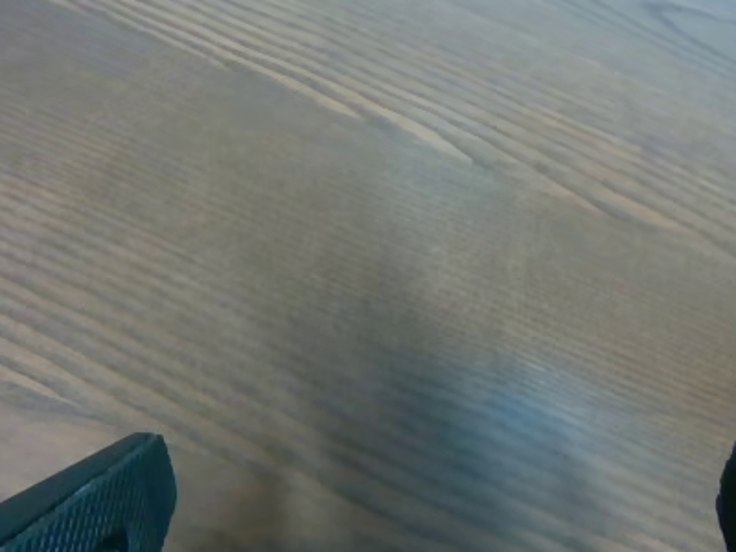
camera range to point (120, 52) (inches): 12.3
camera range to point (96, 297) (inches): 9.2
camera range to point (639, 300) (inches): 10.6
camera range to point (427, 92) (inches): 13.1
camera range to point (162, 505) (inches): 4.0
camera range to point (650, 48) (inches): 15.9
